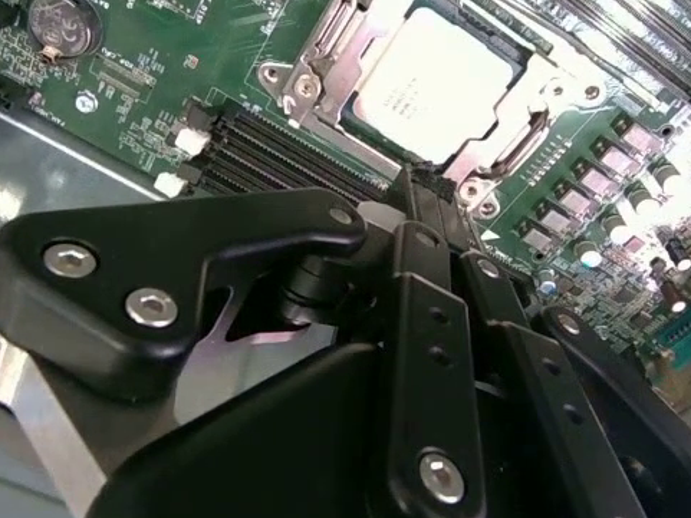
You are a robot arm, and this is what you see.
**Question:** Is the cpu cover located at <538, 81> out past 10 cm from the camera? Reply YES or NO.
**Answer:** YES

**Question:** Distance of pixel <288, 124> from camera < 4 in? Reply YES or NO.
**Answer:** NO

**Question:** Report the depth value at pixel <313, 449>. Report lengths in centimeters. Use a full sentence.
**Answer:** The range from the camera to pixel <313, 449> is 7.2 cm.

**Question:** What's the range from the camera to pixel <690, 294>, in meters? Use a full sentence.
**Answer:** The camera is separated from pixel <690, 294> by 0.225 m.

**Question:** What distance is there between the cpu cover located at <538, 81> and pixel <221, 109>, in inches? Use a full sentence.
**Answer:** Measured point to point, the cpu cover located at <538, 81> and pixel <221, 109> are 4.1 in apart.

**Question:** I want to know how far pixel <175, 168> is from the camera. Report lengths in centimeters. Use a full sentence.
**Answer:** The camera sees pixel <175, 168> at a depth of 22.1 cm.

